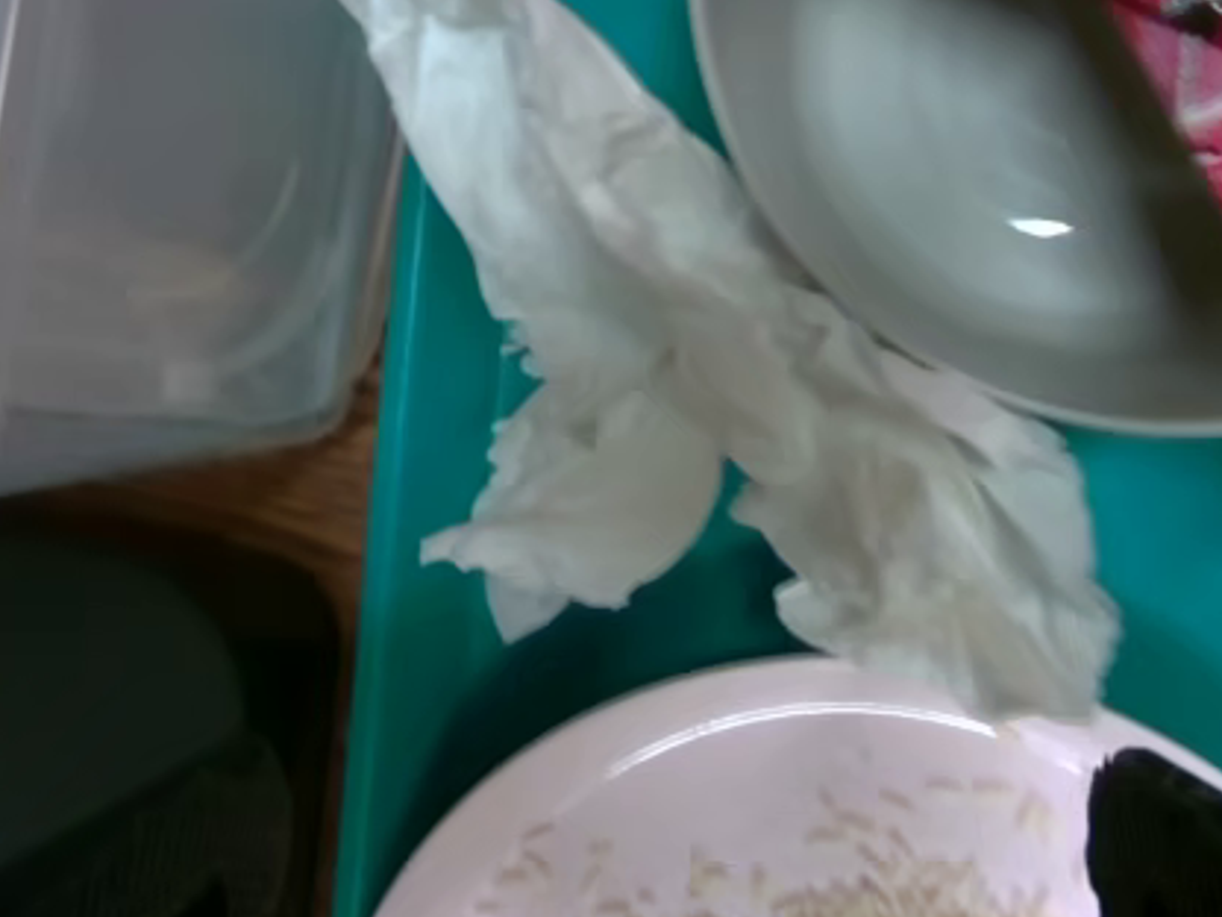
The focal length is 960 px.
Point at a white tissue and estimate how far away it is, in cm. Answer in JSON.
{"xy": [700, 362], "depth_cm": 13.0}
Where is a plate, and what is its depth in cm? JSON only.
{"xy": [771, 815], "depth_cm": 17.0}
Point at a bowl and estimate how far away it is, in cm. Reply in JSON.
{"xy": [962, 154], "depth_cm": 16.2}
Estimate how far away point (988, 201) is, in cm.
16.2
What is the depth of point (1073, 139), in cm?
16.0
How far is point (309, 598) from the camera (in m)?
0.18
